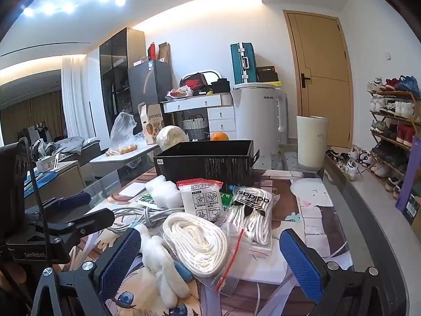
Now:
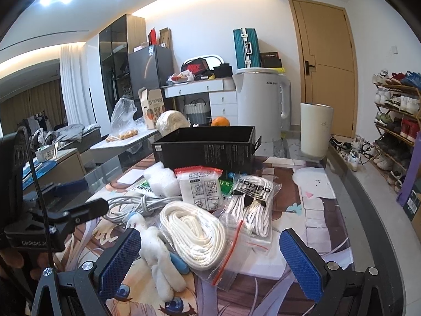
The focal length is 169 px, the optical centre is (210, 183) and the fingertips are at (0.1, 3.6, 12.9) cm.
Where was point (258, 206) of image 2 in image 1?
[258, 216]
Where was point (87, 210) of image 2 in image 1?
[92, 220]
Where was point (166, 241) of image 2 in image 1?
[169, 250]
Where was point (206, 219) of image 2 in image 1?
[208, 228]
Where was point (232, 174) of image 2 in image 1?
[231, 186]
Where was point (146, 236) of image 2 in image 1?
[150, 244]
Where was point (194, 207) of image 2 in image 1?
[196, 218]
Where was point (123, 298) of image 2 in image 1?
[126, 305]
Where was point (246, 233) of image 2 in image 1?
[247, 241]
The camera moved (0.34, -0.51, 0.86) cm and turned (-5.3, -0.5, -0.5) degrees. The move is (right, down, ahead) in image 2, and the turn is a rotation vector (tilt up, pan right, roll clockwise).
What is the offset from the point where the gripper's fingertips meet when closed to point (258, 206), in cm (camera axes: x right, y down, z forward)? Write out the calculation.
In image 1: (258, 216)
Lens distortion: small
With the camera's turn undone = (258, 216) rotated by (5.3, 0.5, 0.5) degrees = (259, 200)
Disparity in y = 200 - 206 = -6 px, too small to triangulate
Depth ≈ 19.5 cm
Right of the camera ≈ 5.8 cm
Down from the camera ≈ 2.8 cm
From the fingertips = (right, down, depth) - fingertips = (5.8, 2.8, 19.5) - (0.1, 3.6, 12.9) = (5.7, -0.8, 6.6) cm
Between the fingers? no
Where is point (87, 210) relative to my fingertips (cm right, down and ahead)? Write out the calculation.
In image 1: (92, 220)
Lens distortion: too large to triangulate
Depth ≈ 12.9 cm
Right of the camera ≈ -11.8 cm
Down from the camera ≈ 2.6 cm
From the fingertips = (right, down, depth) - fingertips = (-11.8, 2.6, 12.9) - (0.1, 3.6, 12.9) = (-11.9, -1.0, 0.0) cm
Between the fingers? no
